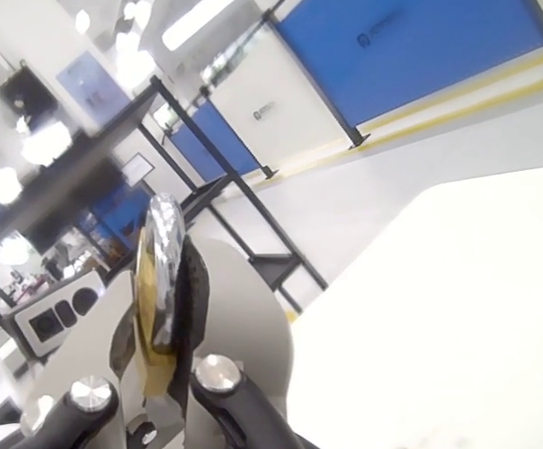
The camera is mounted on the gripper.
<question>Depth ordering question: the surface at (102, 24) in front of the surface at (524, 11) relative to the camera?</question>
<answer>Nope</answer>
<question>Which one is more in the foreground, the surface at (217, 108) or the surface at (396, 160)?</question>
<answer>The surface at (396, 160)</answer>
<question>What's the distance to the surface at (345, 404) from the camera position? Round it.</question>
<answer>About 0.4 metres</answer>
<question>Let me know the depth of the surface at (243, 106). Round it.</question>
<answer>About 4.3 metres</answer>
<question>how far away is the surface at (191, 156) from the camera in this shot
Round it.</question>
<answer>About 4.8 metres</answer>
